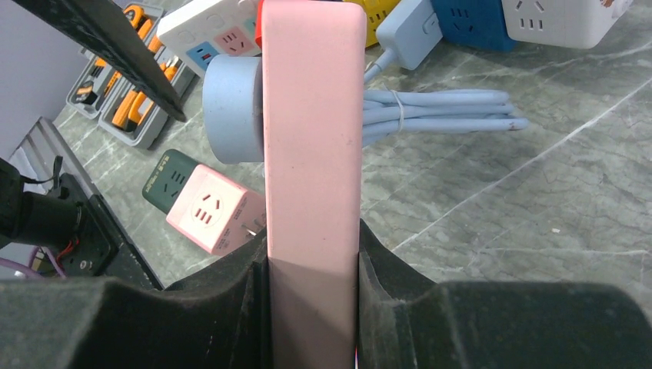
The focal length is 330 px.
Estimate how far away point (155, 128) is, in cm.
42.9
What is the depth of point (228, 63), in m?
0.10
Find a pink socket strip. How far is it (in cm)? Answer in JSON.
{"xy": [313, 30], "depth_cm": 8.5}
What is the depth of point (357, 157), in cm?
9.3
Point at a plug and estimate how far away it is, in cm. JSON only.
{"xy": [216, 214], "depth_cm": 27.2}
